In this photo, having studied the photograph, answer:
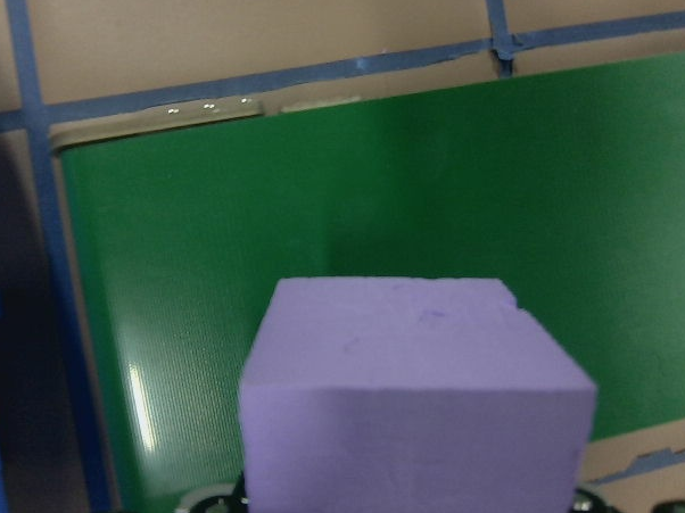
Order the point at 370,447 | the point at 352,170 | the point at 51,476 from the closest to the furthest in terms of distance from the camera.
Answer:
the point at 370,447
the point at 352,170
the point at 51,476

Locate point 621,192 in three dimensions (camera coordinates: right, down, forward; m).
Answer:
(0.115, -0.026, 0.217)

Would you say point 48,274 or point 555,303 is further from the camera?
point 48,274

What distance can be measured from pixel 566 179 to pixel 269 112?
5.71 inches

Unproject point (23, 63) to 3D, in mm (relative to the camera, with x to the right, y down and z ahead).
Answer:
(-157, -95, 257)

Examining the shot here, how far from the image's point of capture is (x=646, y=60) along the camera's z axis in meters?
0.22

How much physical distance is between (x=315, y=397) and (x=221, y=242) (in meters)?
0.11

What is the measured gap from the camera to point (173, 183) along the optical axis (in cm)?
19.7

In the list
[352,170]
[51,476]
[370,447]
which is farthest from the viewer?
[51,476]

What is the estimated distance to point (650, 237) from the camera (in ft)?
0.71

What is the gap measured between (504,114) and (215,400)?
0.16 metres

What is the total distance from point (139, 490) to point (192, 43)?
0.21m

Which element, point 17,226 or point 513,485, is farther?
point 17,226

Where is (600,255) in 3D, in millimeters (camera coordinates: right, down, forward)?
(105, 0, 215)

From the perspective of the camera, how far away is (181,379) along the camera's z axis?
19.5 centimetres

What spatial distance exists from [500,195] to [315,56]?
0.12m

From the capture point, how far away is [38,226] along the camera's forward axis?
25.6 cm

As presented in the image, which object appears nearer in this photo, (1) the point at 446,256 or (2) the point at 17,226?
(1) the point at 446,256

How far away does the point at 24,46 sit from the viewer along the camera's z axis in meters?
0.26

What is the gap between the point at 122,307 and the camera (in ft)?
0.64

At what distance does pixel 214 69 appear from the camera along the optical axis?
10.47 inches

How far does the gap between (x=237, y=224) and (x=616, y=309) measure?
0.512 feet

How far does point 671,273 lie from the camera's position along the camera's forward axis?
0.717 ft
